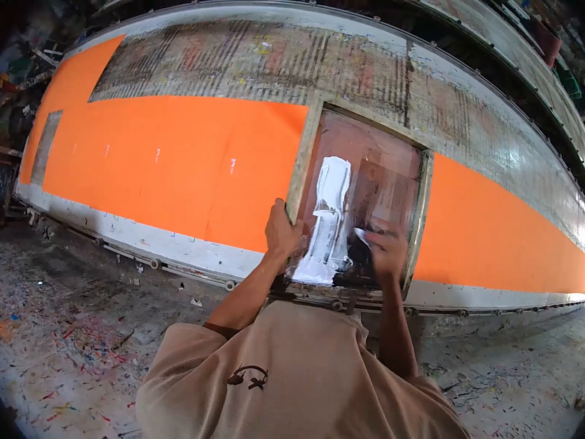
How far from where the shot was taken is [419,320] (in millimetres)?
1322

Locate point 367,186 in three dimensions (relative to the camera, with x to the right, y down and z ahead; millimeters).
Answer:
(225, -100, 643)

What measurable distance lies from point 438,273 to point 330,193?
54.4 centimetres

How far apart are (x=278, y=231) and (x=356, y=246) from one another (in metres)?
0.27

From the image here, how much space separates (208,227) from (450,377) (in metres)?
1.44

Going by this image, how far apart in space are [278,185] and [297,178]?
127 mm

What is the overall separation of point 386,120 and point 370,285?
515 millimetres

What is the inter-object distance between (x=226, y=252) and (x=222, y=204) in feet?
0.48

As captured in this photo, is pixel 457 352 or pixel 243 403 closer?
pixel 243 403

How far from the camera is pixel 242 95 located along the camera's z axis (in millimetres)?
671

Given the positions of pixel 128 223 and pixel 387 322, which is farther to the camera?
pixel 128 223

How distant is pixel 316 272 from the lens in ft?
2.00

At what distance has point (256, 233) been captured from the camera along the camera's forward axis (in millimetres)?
669

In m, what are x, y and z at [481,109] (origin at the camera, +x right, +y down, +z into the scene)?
(0.888, -0.536, 0.680)

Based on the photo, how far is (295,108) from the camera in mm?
676

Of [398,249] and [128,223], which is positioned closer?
[398,249]

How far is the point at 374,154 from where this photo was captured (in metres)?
0.64

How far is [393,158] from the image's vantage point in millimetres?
654

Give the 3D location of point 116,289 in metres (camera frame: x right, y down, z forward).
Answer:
(-1.169, 0.448, 1.097)

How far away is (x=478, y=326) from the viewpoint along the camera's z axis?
52.05 inches

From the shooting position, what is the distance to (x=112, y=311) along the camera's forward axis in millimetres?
841

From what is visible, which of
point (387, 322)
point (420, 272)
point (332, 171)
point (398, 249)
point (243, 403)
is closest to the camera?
point (243, 403)

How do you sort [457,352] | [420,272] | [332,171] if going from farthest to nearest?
[457,352]
[420,272]
[332,171]
